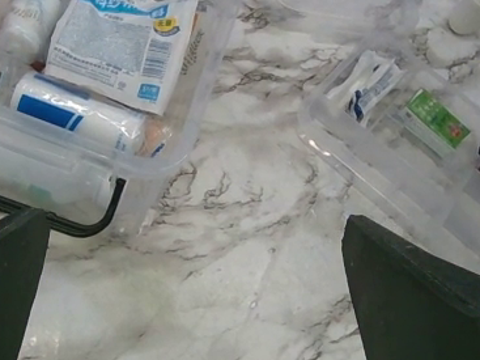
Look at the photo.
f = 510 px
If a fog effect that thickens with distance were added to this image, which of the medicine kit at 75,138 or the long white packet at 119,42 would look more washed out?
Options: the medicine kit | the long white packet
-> the long white packet
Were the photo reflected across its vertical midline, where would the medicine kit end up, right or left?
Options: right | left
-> right
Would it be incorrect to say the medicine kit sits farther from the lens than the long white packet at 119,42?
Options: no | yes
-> yes
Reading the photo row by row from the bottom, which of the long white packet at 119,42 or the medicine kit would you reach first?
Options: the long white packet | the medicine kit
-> the medicine kit
